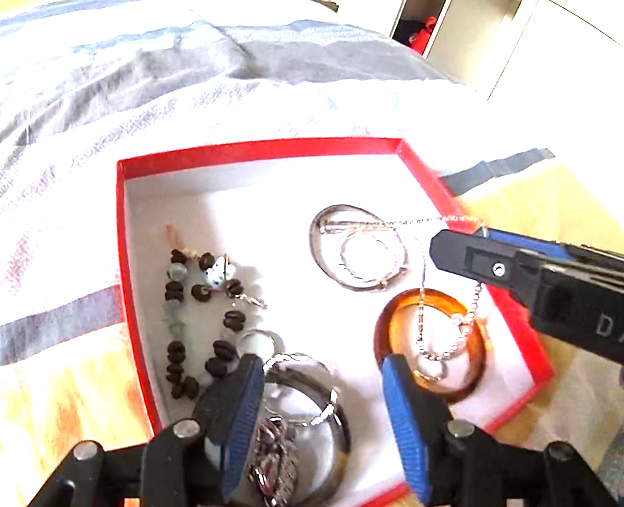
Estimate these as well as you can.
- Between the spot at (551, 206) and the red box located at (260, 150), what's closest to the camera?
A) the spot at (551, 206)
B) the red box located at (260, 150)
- B)
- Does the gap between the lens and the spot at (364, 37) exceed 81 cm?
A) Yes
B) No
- B)
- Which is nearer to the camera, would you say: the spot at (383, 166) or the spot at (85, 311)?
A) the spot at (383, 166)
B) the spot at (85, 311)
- B)
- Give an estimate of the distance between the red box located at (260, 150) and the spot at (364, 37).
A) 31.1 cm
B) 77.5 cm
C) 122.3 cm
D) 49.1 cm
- D)
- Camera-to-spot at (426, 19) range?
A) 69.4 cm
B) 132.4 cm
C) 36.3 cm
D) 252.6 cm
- B)
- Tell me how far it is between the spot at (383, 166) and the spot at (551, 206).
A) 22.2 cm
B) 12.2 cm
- A)
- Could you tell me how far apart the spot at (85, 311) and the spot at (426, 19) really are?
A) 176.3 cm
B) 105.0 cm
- A)
